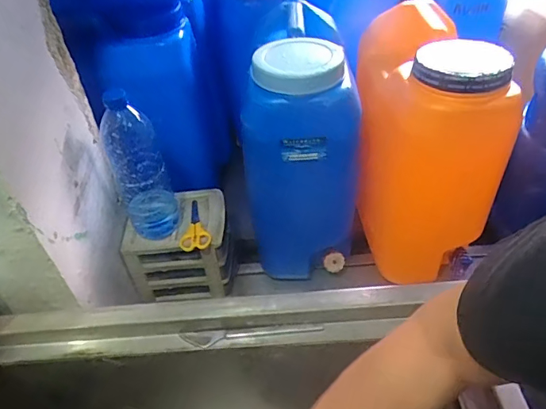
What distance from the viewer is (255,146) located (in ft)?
2.221

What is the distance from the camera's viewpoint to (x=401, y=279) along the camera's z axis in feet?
3.166

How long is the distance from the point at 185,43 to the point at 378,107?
0.381m

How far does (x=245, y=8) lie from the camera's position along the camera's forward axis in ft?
2.898

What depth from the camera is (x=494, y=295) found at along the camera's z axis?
297 millimetres

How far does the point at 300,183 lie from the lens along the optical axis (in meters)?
0.713

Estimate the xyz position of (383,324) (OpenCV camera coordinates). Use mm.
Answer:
(129, 140, 530)

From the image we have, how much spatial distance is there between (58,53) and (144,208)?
257mm

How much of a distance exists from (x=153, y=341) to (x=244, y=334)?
10.9cm

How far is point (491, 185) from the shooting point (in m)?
0.765

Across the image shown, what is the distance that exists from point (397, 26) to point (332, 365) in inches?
21.75

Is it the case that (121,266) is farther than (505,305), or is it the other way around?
(121,266)

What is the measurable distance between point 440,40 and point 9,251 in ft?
2.088

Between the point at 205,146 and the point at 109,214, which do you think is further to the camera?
the point at 205,146

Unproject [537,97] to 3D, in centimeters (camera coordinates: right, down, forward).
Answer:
(42.6, -17.3, 73.1)

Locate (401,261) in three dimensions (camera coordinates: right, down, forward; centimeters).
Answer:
(26.5, 11.9, 94.0)

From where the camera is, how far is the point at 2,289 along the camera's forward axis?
0.560m

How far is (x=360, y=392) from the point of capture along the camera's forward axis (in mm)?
394

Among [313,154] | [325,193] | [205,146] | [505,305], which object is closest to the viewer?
[505,305]

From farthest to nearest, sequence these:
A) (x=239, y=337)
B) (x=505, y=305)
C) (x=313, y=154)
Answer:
(x=313, y=154)
(x=239, y=337)
(x=505, y=305)

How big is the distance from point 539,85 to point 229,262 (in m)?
0.603

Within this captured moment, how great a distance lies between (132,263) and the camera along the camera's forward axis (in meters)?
0.767

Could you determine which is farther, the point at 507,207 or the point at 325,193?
the point at 507,207
